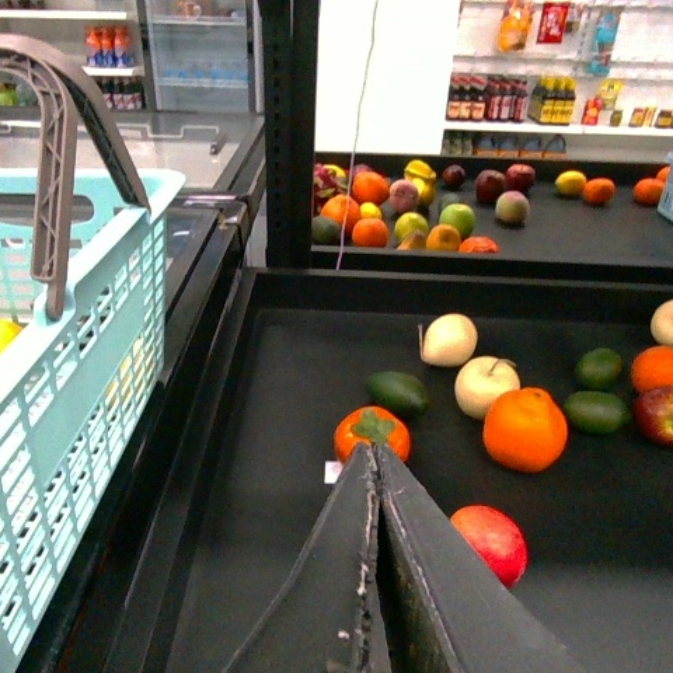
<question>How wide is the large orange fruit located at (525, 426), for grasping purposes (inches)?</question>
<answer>Something like 3.7 inches.</answer>
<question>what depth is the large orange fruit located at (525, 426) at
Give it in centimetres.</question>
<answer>About 64.2 centimetres.</answer>
